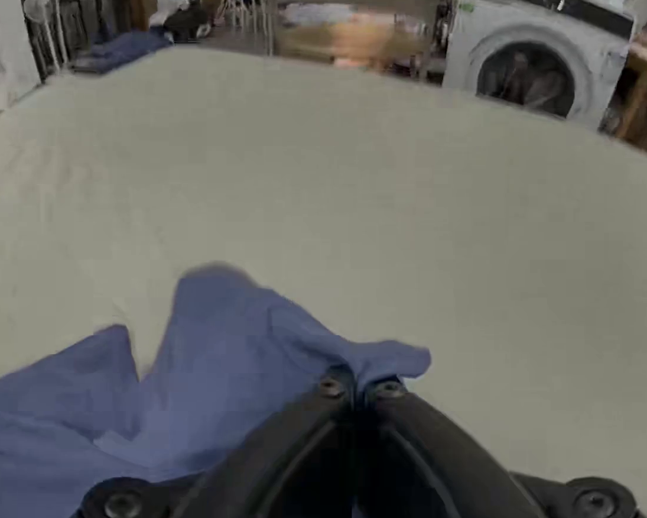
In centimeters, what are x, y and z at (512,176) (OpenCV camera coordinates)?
(25.4, -10.7, 39.4)

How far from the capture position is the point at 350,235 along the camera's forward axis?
32.4cm

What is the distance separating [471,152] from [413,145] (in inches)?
3.37

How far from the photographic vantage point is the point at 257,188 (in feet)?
1.21

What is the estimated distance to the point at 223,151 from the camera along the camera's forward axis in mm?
422

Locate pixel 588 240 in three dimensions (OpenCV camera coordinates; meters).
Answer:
(0.311, -0.013, 0.314)

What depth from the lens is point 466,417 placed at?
0.21 meters

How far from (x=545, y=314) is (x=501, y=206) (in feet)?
0.49

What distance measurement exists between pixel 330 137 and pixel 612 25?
993mm

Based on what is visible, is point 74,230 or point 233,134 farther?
point 233,134

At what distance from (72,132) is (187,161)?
12.08 inches

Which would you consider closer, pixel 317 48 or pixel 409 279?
pixel 409 279

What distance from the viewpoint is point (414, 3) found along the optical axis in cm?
92.8

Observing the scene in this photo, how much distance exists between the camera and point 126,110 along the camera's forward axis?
52.6 cm

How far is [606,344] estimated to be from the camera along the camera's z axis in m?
0.23

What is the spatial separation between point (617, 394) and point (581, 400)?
43 mm

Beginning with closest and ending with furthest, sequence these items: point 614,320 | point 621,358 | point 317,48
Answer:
point 621,358 < point 614,320 < point 317,48

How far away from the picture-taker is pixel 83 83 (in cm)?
65.0

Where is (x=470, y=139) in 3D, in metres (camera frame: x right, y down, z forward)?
(0.223, -0.179, 0.455)

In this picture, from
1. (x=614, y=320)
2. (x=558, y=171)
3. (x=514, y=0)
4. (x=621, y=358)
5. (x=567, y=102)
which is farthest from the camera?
(x=567, y=102)

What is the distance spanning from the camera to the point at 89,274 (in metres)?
0.29

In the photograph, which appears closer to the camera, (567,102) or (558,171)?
(558,171)

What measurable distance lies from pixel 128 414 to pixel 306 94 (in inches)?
21.62
